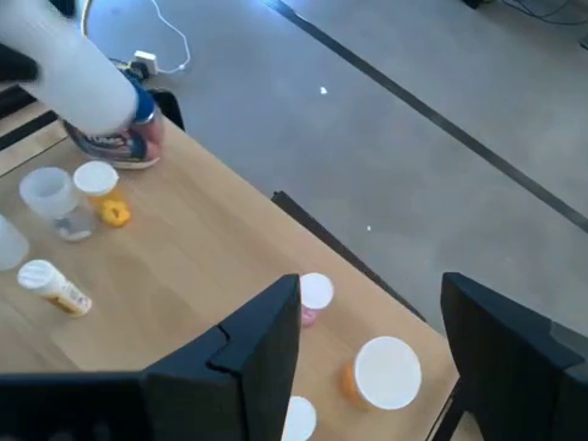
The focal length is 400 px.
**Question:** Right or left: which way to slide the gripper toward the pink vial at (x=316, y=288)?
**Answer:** left

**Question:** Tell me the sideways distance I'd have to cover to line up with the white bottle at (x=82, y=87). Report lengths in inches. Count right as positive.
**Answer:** -6.8

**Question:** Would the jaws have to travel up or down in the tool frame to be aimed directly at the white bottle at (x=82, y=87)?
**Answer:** up

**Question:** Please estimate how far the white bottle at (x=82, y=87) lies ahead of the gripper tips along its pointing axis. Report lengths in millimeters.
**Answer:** 167

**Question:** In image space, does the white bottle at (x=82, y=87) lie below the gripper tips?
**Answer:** no

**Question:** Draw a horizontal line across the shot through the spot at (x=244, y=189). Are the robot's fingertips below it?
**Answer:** yes

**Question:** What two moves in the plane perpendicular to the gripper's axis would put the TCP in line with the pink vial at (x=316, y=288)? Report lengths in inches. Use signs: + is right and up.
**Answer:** [-1.1, -3.4]

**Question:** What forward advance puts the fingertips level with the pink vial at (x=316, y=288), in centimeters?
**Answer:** 14.7

